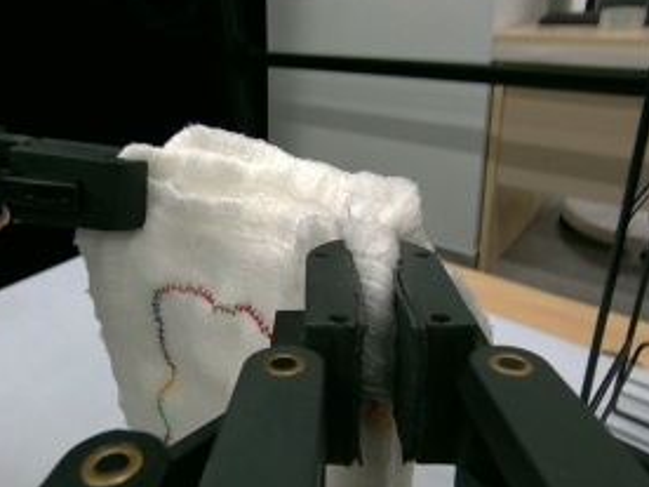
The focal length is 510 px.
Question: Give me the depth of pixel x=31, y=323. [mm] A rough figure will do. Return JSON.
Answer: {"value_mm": 500}

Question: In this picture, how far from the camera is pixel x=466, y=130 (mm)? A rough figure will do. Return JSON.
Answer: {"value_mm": 1494}

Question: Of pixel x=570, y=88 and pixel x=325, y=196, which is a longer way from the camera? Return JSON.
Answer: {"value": "pixel x=570, y=88"}

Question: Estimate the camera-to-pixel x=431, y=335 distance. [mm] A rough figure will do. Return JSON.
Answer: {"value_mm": 75}

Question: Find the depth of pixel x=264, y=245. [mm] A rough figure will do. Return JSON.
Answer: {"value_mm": 130}

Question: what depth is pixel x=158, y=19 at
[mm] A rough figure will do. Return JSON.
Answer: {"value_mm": 1498}

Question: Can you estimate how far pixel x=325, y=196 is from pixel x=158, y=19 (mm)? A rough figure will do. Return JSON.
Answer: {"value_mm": 1586}

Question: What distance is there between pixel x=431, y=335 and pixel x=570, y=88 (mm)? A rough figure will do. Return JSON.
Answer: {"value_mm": 1102}

